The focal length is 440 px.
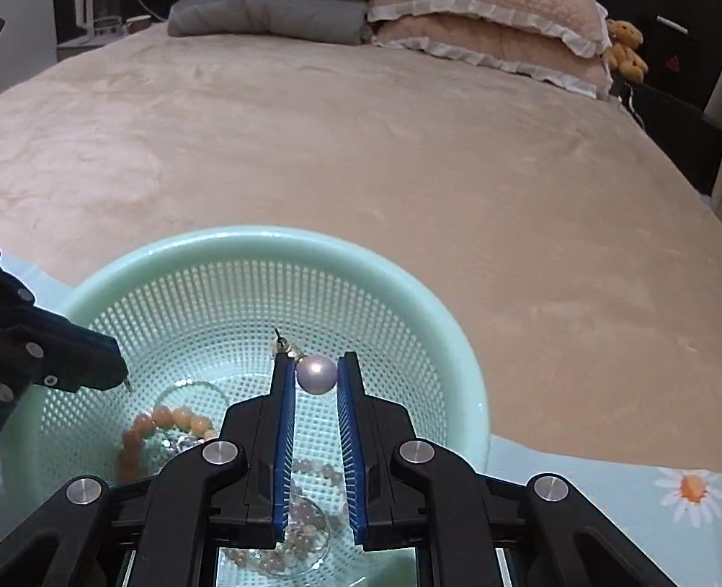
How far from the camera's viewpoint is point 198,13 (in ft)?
3.354

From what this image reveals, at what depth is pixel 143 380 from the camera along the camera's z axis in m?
0.237

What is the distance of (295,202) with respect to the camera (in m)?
0.408

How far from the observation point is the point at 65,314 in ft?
0.607

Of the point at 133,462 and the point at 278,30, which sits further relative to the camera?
the point at 278,30

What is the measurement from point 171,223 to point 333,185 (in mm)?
167

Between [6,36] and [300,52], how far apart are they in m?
1.627

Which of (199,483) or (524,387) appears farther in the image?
(524,387)

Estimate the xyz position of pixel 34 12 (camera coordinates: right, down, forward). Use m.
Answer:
(-1.532, -1.334, 1.363)

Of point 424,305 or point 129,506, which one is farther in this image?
point 424,305

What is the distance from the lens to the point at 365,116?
0.606 m

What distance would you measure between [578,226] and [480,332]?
22.9 cm

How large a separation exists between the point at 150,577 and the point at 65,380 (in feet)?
0.396

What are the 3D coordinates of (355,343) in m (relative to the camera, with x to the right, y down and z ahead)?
(-0.003, 0.029, 0.254)

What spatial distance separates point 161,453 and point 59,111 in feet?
2.177

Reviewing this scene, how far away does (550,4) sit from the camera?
898 millimetres

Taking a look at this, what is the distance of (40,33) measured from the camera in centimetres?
146.7

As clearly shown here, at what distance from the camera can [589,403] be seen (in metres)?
0.272

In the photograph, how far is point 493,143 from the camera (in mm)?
588

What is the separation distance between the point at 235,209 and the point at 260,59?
63.1 centimetres

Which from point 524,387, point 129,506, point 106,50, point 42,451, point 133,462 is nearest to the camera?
point 129,506

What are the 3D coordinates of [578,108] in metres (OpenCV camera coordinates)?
(0.503, -0.400, 0.852)

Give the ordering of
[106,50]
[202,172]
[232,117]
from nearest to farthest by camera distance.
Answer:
[202,172] < [232,117] < [106,50]
